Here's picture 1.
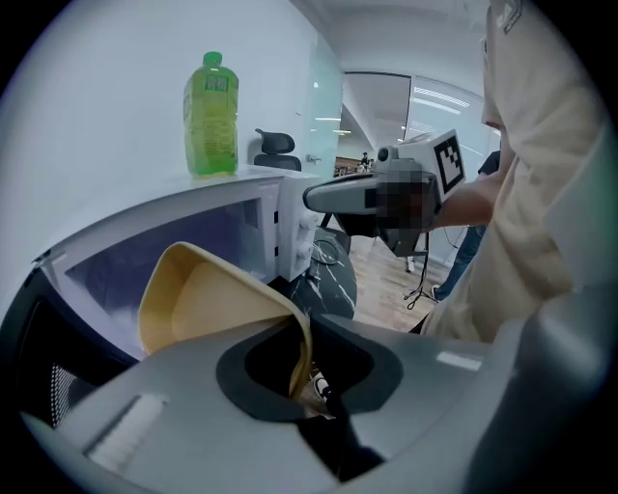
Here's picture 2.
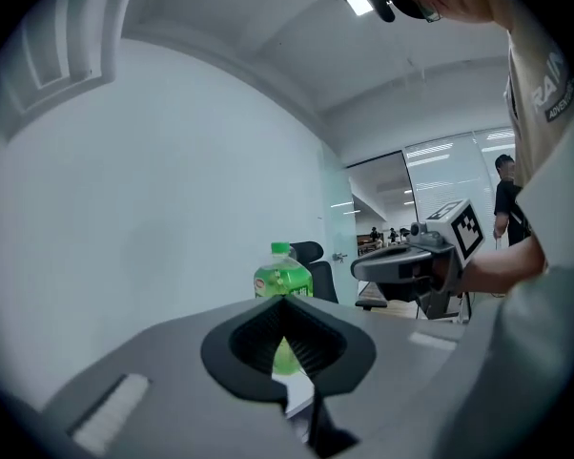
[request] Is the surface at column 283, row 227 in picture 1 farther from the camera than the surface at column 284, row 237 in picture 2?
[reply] nope
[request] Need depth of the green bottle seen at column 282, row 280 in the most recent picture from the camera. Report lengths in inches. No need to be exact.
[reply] 7 inches
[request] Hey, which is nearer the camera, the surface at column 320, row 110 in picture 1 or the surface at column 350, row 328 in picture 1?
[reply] the surface at column 350, row 328 in picture 1
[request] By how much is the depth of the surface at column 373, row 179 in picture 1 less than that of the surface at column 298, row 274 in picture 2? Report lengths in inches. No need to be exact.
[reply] 3 inches
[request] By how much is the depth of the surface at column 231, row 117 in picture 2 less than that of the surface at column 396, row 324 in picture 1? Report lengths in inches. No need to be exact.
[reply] 9 inches
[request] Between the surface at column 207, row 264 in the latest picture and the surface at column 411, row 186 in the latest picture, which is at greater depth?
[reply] the surface at column 411, row 186 in the latest picture
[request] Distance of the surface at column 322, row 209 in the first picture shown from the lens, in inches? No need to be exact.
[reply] 6 inches
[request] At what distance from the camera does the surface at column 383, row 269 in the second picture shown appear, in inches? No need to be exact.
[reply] 6 inches
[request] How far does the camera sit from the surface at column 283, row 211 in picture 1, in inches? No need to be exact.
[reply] 10 inches
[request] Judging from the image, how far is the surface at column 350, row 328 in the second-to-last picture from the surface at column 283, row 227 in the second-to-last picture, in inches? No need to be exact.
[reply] 9 inches
